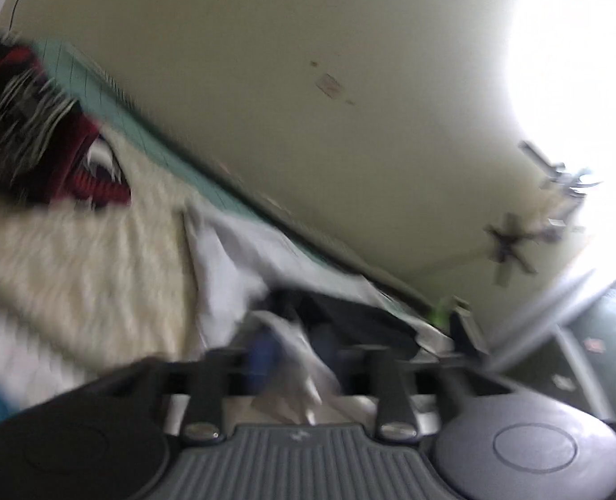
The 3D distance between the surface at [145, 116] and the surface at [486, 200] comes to 24.2 inches.
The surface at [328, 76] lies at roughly 16.7 inches from the camera.
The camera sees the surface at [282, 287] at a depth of 15.1 inches.
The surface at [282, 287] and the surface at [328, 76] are 11.8 inches apart.
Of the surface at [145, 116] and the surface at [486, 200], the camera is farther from the surface at [486, 200].
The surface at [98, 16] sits 12.4 inches from the camera.
